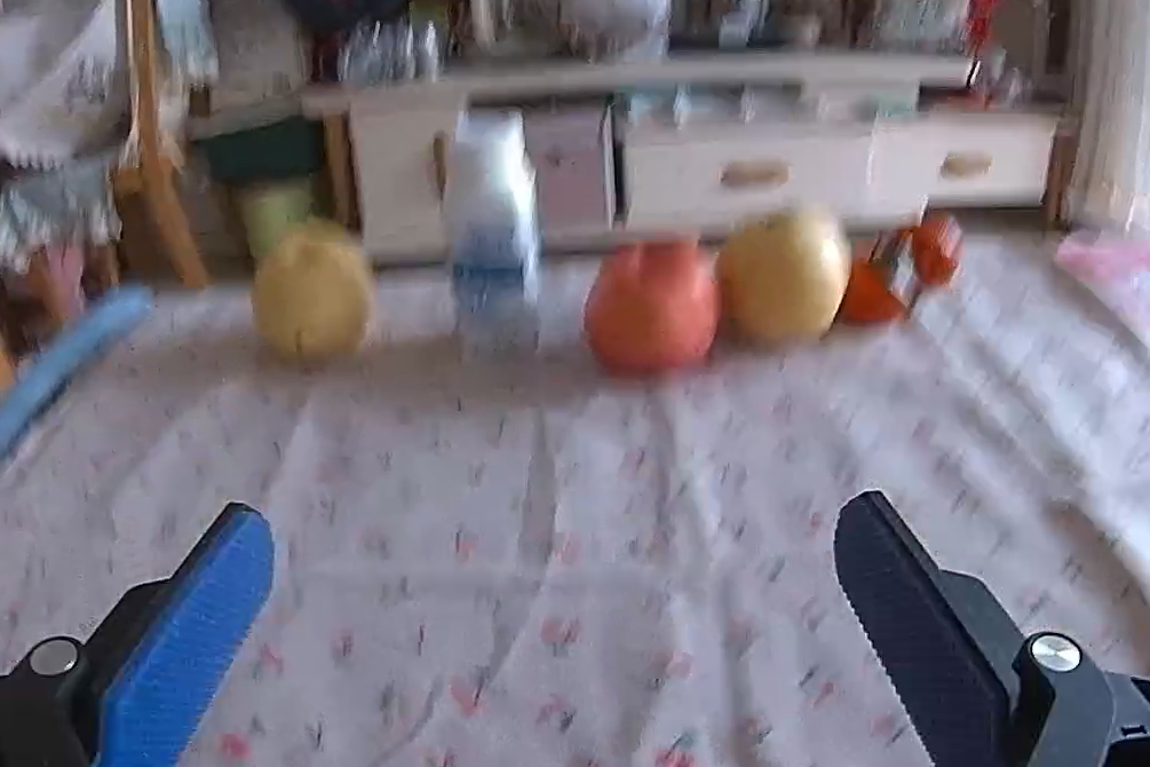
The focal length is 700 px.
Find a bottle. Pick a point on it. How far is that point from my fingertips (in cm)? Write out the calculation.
Where the fingertips would meet: at (551, 492), depth ~ 13.1 cm
Bottle: at (490, 199), depth ~ 36.4 cm
Ahead = object depth - fingertip depth = 36.4 - 13.1 = 23.3 cm
Right of the fingertips ~ -3.2 cm
Down from the fingertips ~ -9.2 cm
Total distance = sqrt(ahead**2 + right**2 + down**2) = sqrt(23.3**2 + (-3.2)**2 + (-9.2)**2) = 25.3 cm
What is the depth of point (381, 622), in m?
0.248
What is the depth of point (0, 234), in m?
1.155
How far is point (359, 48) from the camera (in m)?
1.273
